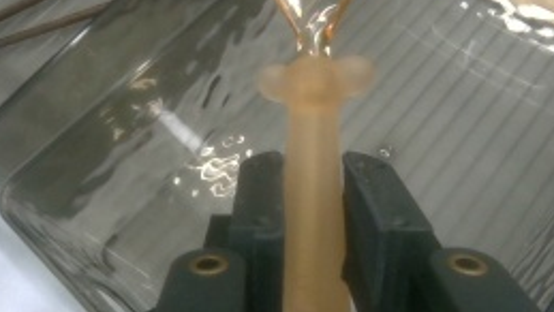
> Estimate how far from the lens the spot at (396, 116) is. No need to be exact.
0.24 meters.
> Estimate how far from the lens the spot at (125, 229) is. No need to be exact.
0.22 meters.
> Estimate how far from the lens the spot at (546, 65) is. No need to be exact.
0.25 meters.
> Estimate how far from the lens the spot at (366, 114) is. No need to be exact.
0.24 meters.
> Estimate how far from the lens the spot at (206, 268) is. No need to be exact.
0.07 meters.
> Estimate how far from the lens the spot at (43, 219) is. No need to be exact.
0.17 meters.
